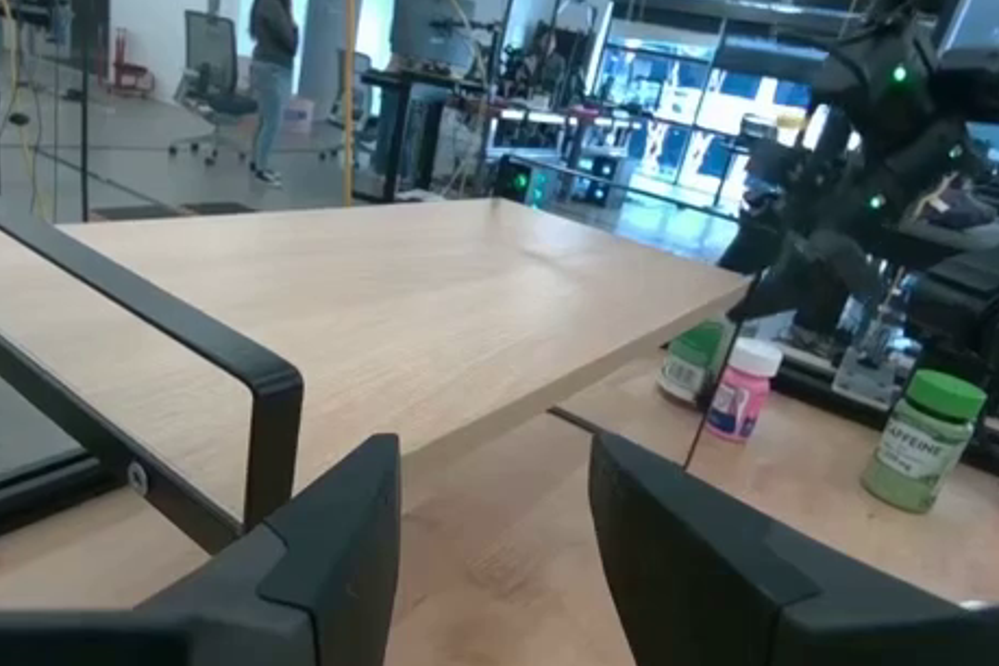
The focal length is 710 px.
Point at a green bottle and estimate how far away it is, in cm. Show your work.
Pixel: (930, 429)
Edge pixels: (891, 504), (954, 377)
Span in pixels = sqrt((954 - 891)**2 + (504 - 377)**2) = 142 px
Actual span ~ 10.1 cm
Distance = focal length * actual span / span in pixels = 710 * 10.1 / 142 = 50.5 cm
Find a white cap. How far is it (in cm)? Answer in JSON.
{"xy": [756, 360], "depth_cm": 54.4}
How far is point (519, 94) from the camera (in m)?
4.29
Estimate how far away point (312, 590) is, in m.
0.06
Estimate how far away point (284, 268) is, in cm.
29.3
